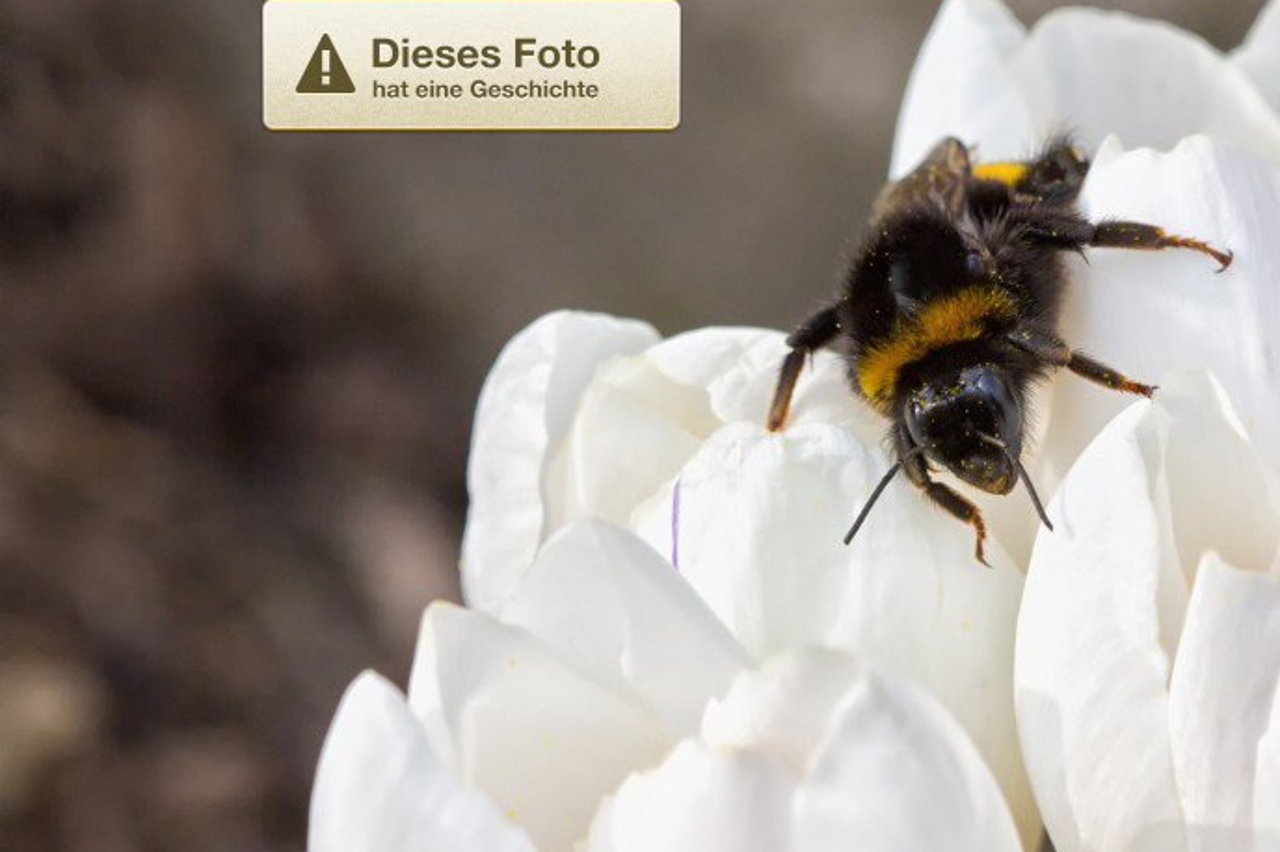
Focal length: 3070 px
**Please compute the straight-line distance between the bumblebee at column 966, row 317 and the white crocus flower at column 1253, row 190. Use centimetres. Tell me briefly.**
Approximately 1.5 cm.

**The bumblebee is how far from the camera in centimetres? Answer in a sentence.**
It's roughly 14.3 cm from the lens.

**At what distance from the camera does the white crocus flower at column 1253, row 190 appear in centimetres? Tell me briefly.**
14.0 cm or so.

